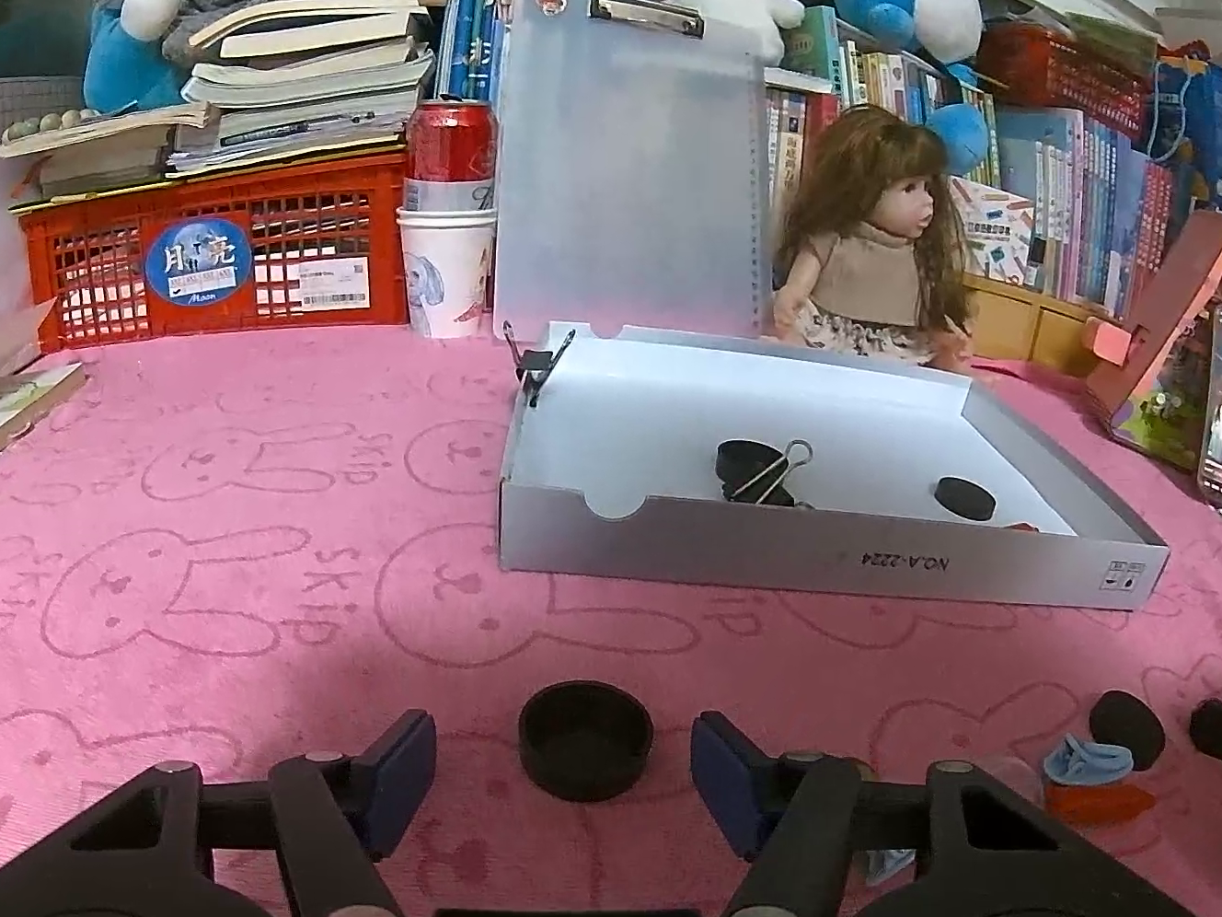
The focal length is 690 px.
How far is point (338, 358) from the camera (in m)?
0.446
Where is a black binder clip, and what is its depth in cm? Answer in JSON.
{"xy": [760, 472], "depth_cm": 29.0}
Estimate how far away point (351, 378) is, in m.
0.405
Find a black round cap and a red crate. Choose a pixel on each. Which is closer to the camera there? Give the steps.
Black round cap: pixel (586, 739), depth: about 17.0 cm
Red crate: pixel (213, 246), depth: about 48.1 cm
Comparison: 17.0 < 48.1
Answer: black round cap
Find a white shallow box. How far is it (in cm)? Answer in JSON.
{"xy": [830, 562], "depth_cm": 23.1}
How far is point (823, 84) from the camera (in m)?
0.474
